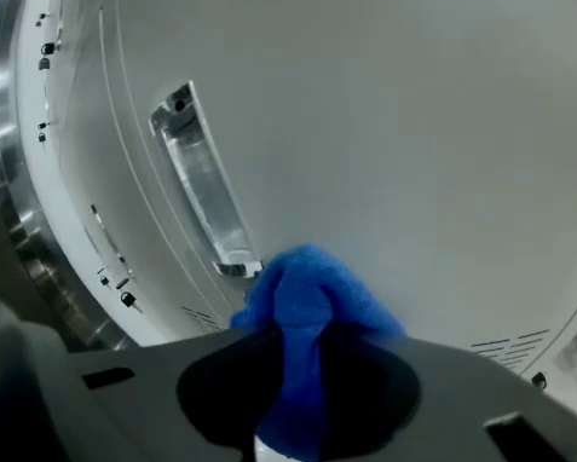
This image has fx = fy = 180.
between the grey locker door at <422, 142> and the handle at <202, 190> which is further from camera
the handle
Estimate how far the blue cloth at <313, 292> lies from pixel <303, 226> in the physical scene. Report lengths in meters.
around 0.03 meters
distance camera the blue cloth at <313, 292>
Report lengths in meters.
around 0.09 meters
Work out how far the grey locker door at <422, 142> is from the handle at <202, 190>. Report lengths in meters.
around 0.11 meters
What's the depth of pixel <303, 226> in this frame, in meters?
around 0.08 meters
